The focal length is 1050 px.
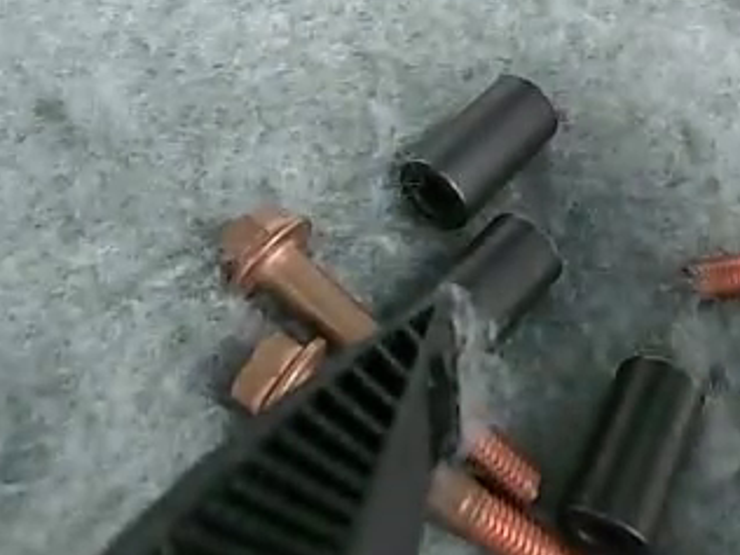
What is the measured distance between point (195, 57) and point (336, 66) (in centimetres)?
2.9

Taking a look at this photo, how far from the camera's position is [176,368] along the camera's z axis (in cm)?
19.0

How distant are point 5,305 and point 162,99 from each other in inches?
2.00

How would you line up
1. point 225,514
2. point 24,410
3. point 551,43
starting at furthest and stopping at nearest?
point 551,43
point 24,410
point 225,514

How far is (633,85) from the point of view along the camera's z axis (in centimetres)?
23.1

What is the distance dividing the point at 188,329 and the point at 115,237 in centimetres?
2.3

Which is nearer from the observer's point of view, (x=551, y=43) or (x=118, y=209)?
(x=118, y=209)

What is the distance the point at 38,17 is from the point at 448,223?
0.310 ft

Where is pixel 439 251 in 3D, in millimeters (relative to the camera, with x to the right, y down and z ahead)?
(13, -5, 206)

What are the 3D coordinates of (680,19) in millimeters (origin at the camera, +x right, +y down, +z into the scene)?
(74, -61, 242)

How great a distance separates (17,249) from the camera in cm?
19.8

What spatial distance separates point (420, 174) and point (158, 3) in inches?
2.73

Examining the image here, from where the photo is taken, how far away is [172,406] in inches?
7.36

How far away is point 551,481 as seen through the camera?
18.7 centimetres

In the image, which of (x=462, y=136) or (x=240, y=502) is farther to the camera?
(x=462, y=136)

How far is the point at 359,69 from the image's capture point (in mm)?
225

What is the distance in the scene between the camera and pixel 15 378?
0.614ft

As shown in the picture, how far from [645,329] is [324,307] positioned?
0.206 feet

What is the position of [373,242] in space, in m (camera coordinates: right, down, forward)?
(0.001, -0.007, 0.206)

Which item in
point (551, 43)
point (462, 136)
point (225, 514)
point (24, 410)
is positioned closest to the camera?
point (225, 514)

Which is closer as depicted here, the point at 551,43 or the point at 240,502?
the point at 240,502

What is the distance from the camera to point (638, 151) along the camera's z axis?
222 mm

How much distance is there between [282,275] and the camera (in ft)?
0.637
